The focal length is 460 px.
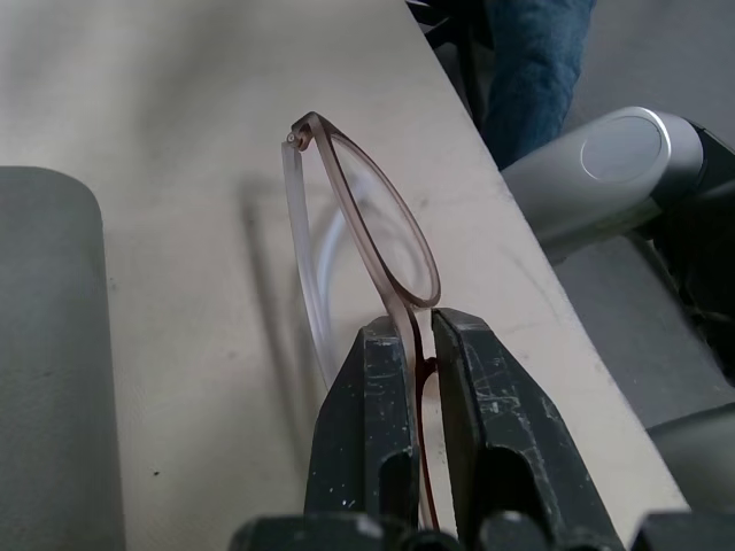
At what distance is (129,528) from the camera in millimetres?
98

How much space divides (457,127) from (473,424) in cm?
12.3

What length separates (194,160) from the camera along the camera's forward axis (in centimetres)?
13.9

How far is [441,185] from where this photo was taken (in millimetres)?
149

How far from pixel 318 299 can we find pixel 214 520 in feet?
0.195

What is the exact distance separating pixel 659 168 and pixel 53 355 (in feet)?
1.083

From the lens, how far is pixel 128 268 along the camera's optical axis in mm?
123

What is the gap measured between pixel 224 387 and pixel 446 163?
9.9cm

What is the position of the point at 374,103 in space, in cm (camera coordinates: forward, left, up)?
(15.8, -0.3, 6.1)

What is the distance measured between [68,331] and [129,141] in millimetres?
70

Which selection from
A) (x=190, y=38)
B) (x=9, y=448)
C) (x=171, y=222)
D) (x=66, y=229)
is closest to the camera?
(x=9, y=448)

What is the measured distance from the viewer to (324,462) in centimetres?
6.0

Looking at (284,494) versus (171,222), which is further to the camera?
(171,222)

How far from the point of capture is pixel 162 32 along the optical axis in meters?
0.162

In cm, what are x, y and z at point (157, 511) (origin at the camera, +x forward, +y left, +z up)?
(10.0, 4.7, -5.2)

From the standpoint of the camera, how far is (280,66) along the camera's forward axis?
0.528 ft

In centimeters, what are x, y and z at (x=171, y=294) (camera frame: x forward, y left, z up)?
(12.2, 5.3, -0.4)

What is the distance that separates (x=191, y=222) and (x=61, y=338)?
0.159 feet

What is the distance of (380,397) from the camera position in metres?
0.069

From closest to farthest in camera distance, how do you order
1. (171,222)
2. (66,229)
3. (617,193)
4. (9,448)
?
(9,448)
(66,229)
(171,222)
(617,193)

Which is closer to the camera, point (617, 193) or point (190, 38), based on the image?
point (190, 38)

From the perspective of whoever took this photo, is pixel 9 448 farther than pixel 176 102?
No

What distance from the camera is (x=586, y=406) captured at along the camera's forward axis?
4.92 inches
